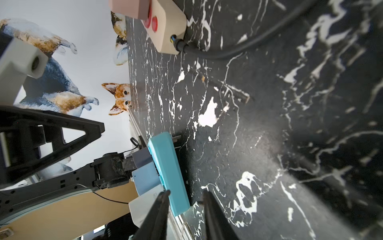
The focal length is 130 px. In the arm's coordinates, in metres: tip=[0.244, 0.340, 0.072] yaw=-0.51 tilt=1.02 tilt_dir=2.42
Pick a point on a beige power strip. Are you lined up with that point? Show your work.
Beige power strip: pixel (165, 31)
Where the gripper would land if lowered straight down: (243, 169)
Gap right in the image ≈ -0.100 m
Gap up in the image ≈ 0.126 m
Image right, in the arm's axes = (cos(yaw), sin(yaw)) = (cos(-0.51), sin(-0.51)) = (0.873, -0.488)
Image up, in the arm's axes = (-sin(yaw), cos(yaw)) = (0.488, 0.873)
Move = gap right × image right + gap up × image up = -0.100 × (0.873, -0.488) + 0.126 × (0.488, 0.873) = (-0.026, 0.159) m
New position = tip + move = (0.244, 0.340) + (-0.026, 0.159) = (0.218, 0.499) m
Length of the move = √((-0.026)² + 0.159²) = 0.161 m
Lined up (within 0.02 m)? 0.161 ≥ 0.02, so no
